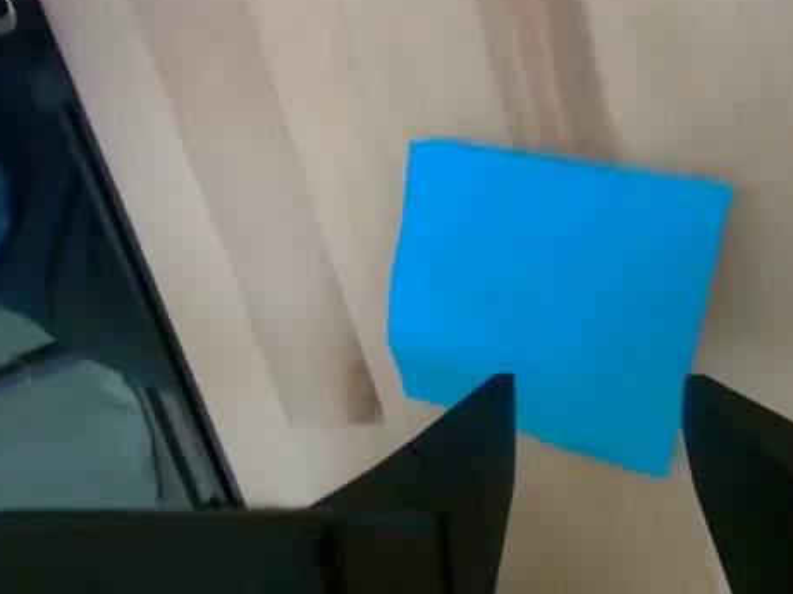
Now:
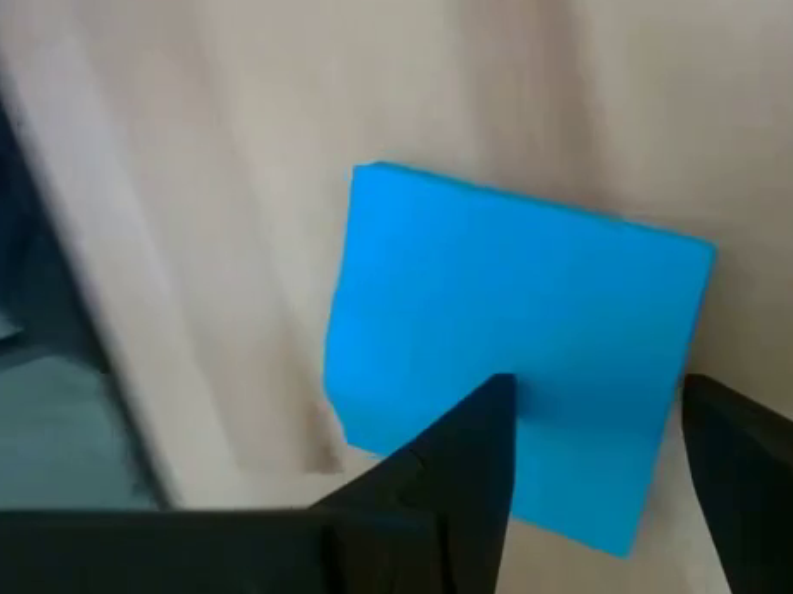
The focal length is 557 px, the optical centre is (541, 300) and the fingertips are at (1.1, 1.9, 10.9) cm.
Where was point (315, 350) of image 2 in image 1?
[374, 311]
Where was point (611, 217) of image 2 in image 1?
[637, 170]
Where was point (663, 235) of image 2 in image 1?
[684, 182]
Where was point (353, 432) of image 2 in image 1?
[410, 384]
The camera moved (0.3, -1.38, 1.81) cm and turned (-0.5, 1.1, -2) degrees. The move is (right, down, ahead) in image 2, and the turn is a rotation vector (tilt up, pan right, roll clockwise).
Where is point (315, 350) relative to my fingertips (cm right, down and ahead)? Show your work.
Match in image 1: (374, 311)
Lens distortion: small
Corrected for the turn = (374, 311) rotated by (0.5, -1.1, 2) degrees = (362, 300)
Parallax in y = 300 - 350 = -50 px
Pixels from centre = 300 - 300 = 0 px
Depth = (focal length · move down - pixels from centre · move ahead) / parallax = (557 · (-1.38) - 0 · 1.81) / (-50) = (-768.66 - 0) / (-50) = -768.66 / (-50) = 15.4 cm
Right of the camera = (x - centre x) · depth / focal length = (315 - 541) · 15.4 / 557 = -6.2 cm
Down from the camera = (y - centre y) · depth / focal length = (350 - 300) · 15.4 / 557 = 1.4 cm
Offset = (right, down, depth) - fingertips = (-6.2, 1.4, 15.4) - (1.1, 1.9, 10.9) = (-7.3, -0.5, 4.5) cm
Is that point where the fingertips would close? no
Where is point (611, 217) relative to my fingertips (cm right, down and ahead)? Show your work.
Match in image 1: (637, 170)
Lens distortion: small
Corrected for the turn = (637, 170) rotated by (0.5, -1.1, 2) degrees = (631, 169)
Parallax in y = 169 - 217 = -48 px
Pixels from centre = 169 - 300 = -131 px
Depth = (focal length · move down - pixels from centre · move ahead) / parallax = (557 · (-1.38) - (-131) · 1.81) / (-48) = (-768.66 - (-237.11)) / (-48) = -531.55 / (-48) = 11.1 cm
Right of the camera = (x - centre x) · depth / focal length = (611 - 541) · 11.1 / 557 = 1.4 cm
Down from the camera = (y - centre y) · depth / focal length = (217 - 300) · 11.1 / 557 = -1.7 cm
Offset = (right, down, depth) - fingertips = (1.4, -1.7, 11.1) - (1.1, 1.9, 10.9) = (0.3, -3.6, 0.2) cm
Is that point where the fingertips would close? no
